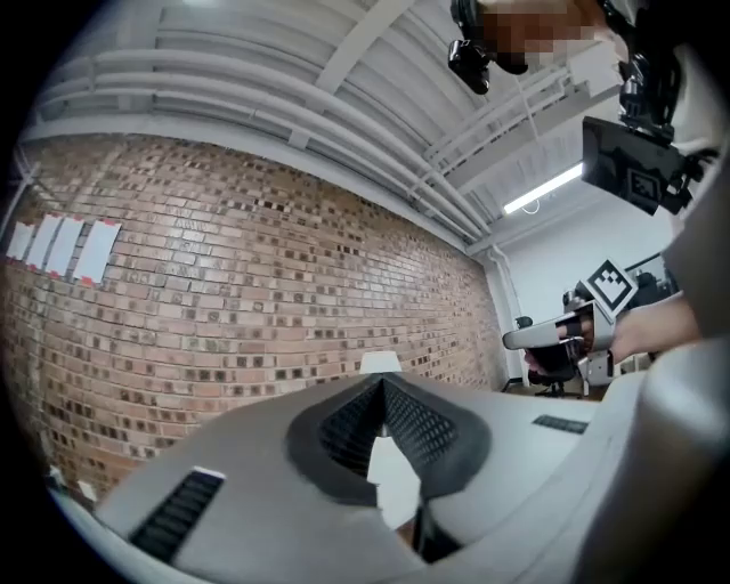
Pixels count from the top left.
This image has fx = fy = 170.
Prompt: checking depth order, the spot at x=446, y=363 or the spot at x=492, y=215 nearer the camera?
Response: the spot at x=446, y=363

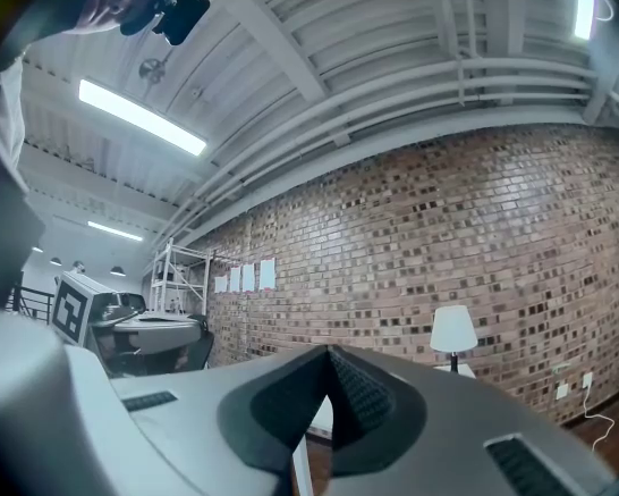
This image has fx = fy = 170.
Prompt: checking depth order, the spot at x=471, y=153 or the spot at x=248, y=354 nearer the camera?
Response: the spot at x=471, y=153

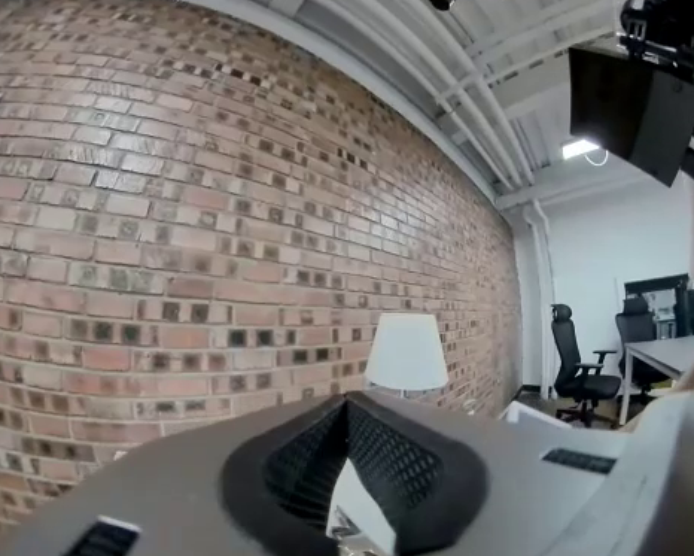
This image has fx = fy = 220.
Prompt: checking depth order, the spot at x=499, y=328 or the spot at x=234, y=318 nearer the camera?
Response: the spot at x=234, y=318

